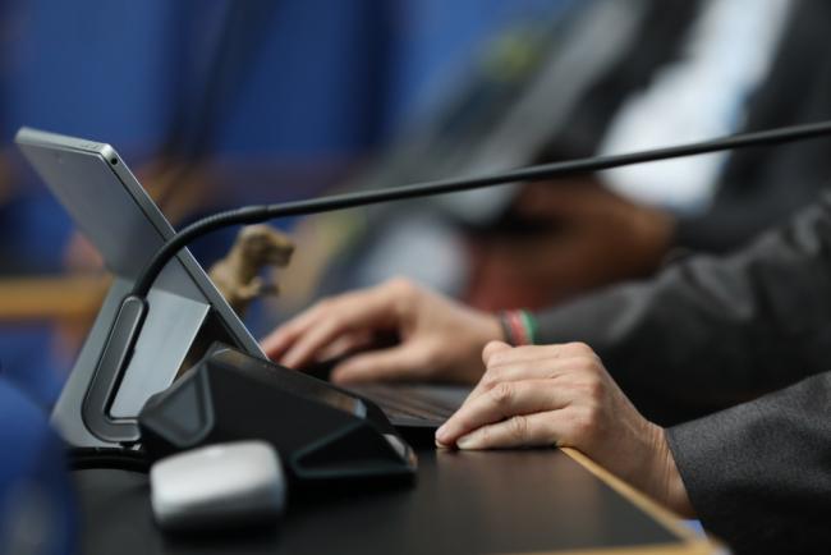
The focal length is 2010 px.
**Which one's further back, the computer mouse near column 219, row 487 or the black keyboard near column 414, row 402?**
black keyboard

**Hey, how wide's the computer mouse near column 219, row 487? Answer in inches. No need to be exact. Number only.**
2

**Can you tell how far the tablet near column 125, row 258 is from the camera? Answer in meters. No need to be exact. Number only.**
1.55

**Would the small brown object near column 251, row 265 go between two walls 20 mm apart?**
no

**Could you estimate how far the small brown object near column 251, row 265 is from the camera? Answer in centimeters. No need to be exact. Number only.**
173

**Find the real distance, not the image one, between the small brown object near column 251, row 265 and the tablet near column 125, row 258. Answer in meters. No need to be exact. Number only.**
0.20

